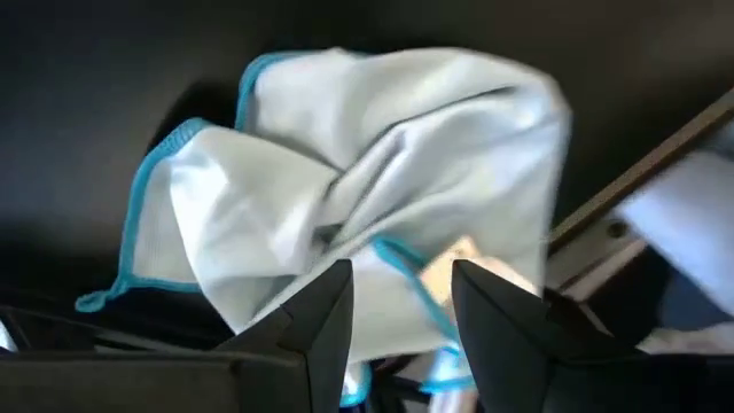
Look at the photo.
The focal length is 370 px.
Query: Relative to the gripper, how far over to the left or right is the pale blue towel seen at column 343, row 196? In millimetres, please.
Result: left by 22
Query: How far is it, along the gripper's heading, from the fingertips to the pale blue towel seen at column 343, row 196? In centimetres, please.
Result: 6.4
